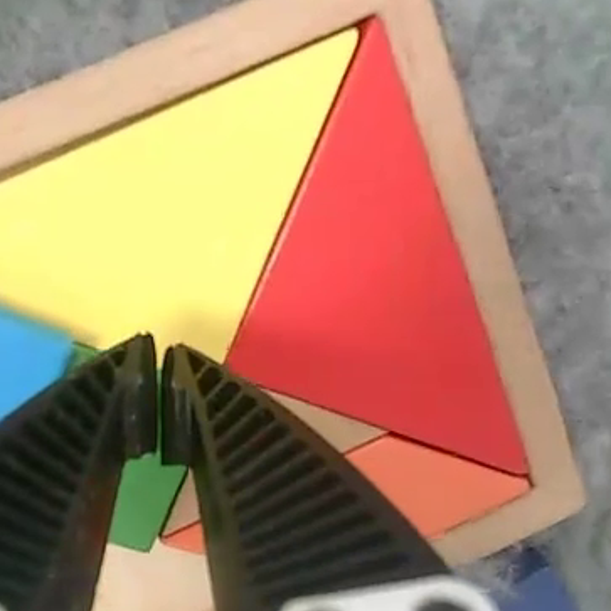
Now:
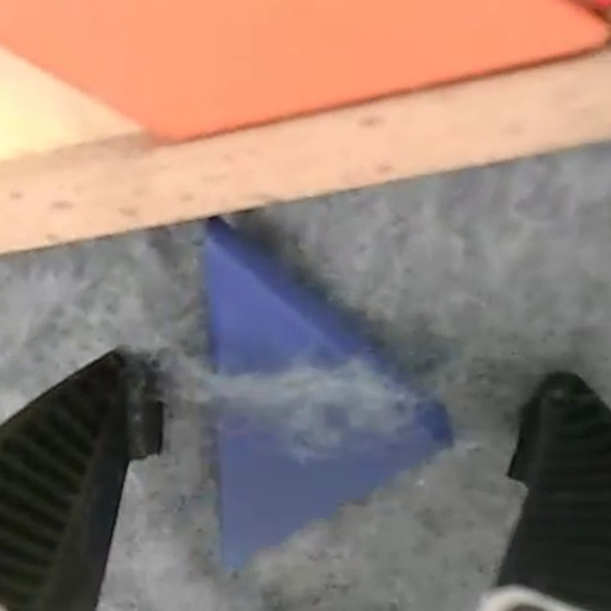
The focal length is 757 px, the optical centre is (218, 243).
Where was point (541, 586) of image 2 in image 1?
on the gripper
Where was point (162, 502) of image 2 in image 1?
out of view
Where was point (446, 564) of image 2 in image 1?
out of view
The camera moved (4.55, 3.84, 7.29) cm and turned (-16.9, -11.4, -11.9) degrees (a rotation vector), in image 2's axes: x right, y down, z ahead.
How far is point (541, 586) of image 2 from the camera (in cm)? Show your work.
Same point in image 1: it moves with the camera, so can't triangulate
Estimated depth ≈ 7.8 cm
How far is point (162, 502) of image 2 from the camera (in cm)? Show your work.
Same point in image 1: out of view, so can't triangulate
Estimated depth ≈ 13.2 cm
